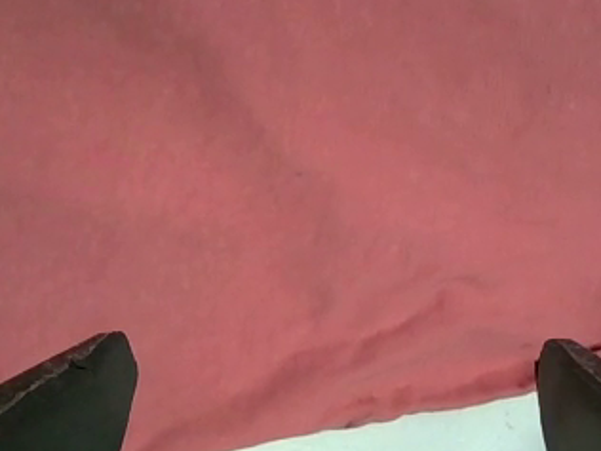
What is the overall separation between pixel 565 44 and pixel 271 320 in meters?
0.16

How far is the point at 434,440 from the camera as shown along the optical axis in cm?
33.3

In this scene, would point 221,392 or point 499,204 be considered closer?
point 221,392

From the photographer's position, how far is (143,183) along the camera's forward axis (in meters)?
0.24

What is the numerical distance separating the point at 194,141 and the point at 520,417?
8.62 inches

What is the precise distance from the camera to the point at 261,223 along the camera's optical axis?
0.26m

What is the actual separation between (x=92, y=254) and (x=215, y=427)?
8.1 centimetres

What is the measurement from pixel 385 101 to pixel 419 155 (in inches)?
1.04

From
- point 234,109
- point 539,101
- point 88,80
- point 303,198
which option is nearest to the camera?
point 88,80

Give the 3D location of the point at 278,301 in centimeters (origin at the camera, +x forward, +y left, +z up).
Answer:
(27.2, 0.8, -2.8)

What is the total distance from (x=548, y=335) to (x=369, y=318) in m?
0.10

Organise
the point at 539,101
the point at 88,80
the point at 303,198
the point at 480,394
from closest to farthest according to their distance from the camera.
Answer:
the point at 88,80, the point at 303,198, the point at 539,101, the point at 480,394

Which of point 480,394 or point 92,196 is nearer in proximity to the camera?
point 92,196

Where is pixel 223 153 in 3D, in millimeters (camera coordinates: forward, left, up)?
(248, 25, 23)

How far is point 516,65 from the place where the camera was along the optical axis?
29.3 cm

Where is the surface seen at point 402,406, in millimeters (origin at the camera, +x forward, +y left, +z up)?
(308, -43, -76)

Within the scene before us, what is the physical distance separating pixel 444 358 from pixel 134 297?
0.14 metres

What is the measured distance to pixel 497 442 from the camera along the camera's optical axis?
1.163 feet

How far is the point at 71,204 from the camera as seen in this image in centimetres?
23.1

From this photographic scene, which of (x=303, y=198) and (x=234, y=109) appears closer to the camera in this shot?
(x=234, y=109)

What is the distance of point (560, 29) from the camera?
11.70 inches

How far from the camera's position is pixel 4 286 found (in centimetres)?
22.8

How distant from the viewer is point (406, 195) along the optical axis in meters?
0.28
